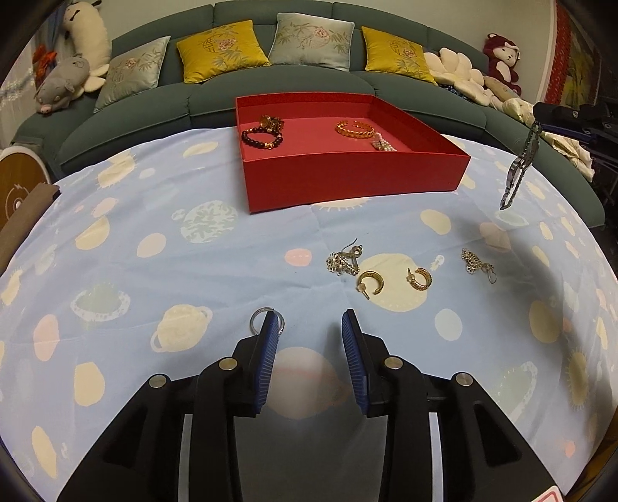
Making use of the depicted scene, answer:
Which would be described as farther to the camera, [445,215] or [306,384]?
[445,215]

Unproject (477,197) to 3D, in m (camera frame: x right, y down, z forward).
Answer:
(0.212, -0.078, 0.243)

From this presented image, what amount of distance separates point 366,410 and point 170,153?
1.175 feet

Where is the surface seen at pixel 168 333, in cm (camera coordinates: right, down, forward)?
(-8.8, 4.6, 12.5)

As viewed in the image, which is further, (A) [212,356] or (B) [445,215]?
(B) [445,215]

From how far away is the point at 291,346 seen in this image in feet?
0.421

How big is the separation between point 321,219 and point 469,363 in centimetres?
15.7

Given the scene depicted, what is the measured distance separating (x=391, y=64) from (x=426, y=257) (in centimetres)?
129.6

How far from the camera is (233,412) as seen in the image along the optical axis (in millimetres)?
62

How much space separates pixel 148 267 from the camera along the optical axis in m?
0.155

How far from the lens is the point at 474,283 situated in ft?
0.530

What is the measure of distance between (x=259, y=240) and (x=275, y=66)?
1.075 m

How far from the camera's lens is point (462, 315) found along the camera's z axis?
143mm

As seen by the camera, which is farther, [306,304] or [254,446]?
[306,304]

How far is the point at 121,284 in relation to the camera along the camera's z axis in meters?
0.143

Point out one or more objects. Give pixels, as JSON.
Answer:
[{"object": "silver ring", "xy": [252, 327]}, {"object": "bracelet", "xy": [519, 165]}]

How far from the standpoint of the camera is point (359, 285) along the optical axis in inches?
6.15

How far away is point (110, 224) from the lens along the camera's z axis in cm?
18.1
